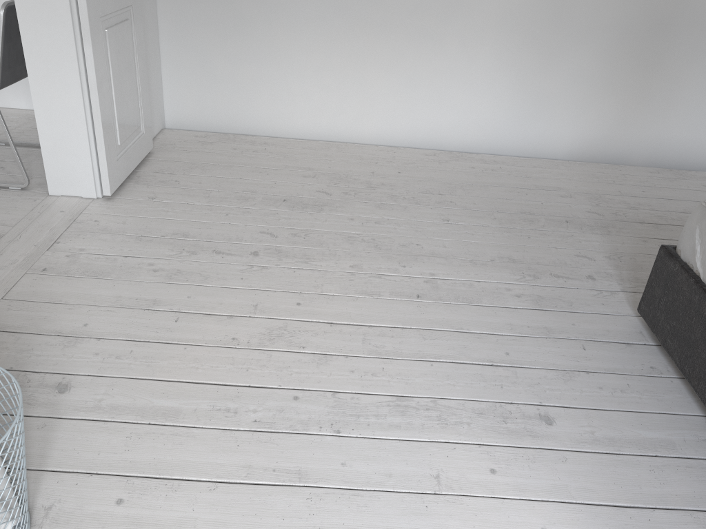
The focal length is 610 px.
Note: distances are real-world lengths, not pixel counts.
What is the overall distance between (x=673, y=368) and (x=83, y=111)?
249cm

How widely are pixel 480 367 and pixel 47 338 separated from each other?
137 centimetres

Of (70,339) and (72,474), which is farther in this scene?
(70,339)

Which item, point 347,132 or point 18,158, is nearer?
point 18,158

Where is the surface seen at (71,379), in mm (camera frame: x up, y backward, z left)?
(-336, -1757, 809)

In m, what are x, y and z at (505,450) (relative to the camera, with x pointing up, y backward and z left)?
(-0.51, -1.65, -0.41)

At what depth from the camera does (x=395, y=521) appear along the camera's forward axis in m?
1.43

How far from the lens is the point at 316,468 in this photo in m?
1.54

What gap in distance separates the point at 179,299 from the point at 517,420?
1197 millimetres

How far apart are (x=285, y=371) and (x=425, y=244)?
104 cm

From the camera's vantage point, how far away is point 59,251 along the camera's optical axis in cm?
238

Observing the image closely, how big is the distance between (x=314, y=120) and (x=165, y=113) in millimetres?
913

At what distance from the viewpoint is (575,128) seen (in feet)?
12.4

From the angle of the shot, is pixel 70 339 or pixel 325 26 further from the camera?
pixel 325 26

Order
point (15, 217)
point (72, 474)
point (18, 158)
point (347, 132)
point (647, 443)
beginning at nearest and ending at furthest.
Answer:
1. point (72, 474)
2. point (647, 443)
3. point (15, 217)
4. point (18, 158)
5. point (347, 132)

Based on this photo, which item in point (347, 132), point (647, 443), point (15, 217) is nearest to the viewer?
point (647, 443)

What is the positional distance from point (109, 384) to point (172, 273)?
2.05ft

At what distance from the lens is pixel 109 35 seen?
2.64m

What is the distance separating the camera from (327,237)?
2.65m

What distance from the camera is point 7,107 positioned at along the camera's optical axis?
3831 millimetres

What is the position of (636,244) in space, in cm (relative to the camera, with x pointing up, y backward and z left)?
(8, -284, -131)

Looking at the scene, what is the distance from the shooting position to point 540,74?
362 cm

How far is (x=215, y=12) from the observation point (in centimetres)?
346
